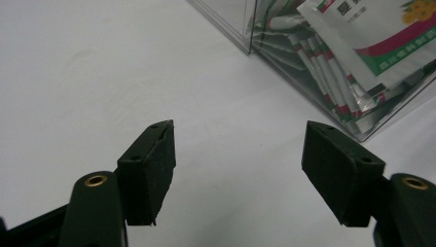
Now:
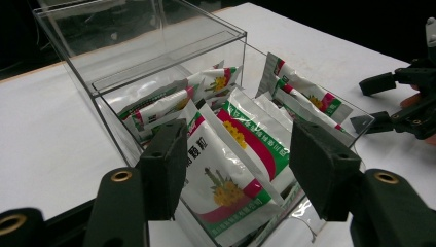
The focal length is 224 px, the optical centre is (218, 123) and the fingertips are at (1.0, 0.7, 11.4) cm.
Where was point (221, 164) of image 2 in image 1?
out of view
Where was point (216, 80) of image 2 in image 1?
out of view
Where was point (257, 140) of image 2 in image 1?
out of view
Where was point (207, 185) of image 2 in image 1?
[396, 6]
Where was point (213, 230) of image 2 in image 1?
[382, 63]
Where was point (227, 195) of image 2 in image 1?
[429, 5]
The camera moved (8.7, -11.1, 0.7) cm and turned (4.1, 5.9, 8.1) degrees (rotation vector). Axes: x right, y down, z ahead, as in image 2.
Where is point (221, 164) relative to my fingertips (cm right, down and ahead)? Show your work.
In image 1: out of view, so can't triangulate
Depth ≈ 12.8 cm
Right of the camera = (x − centre x) × depth / focal length = (221 − 218) × 12.8 / 224 = 0.2 cm
Down from the camera = (y − centre y) × depth / focal length = (164 − 123) × 12.8 / 224 = 2.3 cm
From the fingertips = (right, down, depth) − fingertips = (0.2, 2.3, 12.8) − (1.0, 0.7, 11.4) = (-0.8, 1.6, 1.4) cm
Between the fingers? no
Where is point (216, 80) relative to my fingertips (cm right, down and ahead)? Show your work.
In image 1: out of view, so can't triangulate
Depth ≈ 23.5 cm
Right of the camera = (x − centre x) × depth / focal length = (216 − 218) × 23.5 / 224 = -0.2 cm
Down from the camera = (y − centre y) × depth / focal length = (80 − 123) × 23.5 / 224 = -4.5 cm
From the fingertips = (right, down, depth) − fingertips = (-0.2, -4.5, 23.5) − (1.0, 0.7, 11.4) = (-1.2, -5.2, 12.1) cm
Between the fingers? no
